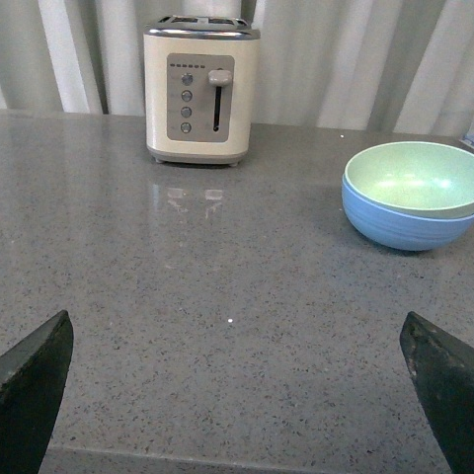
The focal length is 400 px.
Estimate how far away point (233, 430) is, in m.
0.235
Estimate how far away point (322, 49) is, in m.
0.706
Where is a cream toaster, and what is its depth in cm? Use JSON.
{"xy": [199, 58], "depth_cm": 48.4}
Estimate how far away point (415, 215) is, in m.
0.358
